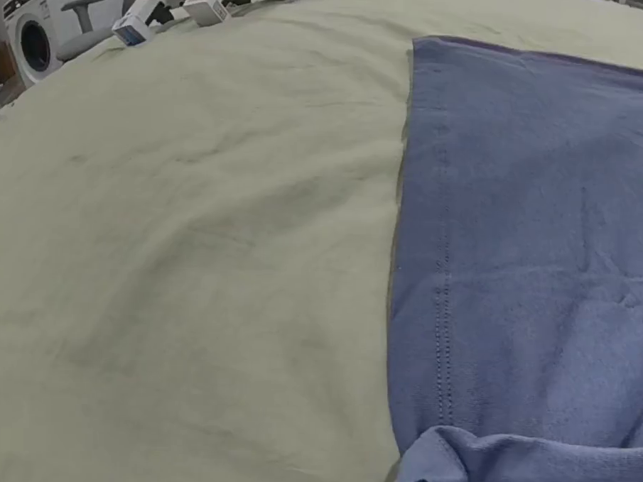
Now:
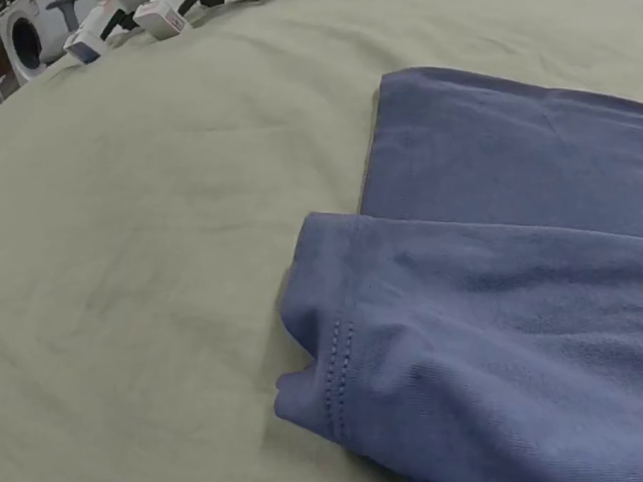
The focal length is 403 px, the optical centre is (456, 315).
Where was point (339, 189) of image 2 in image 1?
[398, 90]
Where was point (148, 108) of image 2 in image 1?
[228, 60]
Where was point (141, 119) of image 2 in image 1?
[226, 65]
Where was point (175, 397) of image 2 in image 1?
[312, 162]
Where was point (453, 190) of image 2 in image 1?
[468, 90]
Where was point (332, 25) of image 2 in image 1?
[362, 15]
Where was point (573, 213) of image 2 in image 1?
[540, 101]
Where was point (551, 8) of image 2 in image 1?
[530, 6]
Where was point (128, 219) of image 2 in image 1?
[246, 106]
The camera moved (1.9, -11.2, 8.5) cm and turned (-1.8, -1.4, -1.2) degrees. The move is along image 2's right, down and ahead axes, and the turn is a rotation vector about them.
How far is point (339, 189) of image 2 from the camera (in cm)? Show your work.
Match in image 1: (398, 90)
Lens distortion: too large to triangulate
Estimated depth ≈ 16.1 cm
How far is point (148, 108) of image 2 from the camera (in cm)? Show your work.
Match in image 1: (228, 60)
Lens distortion: too large to triangulate
Estimated depth ≈ 22.0 cm
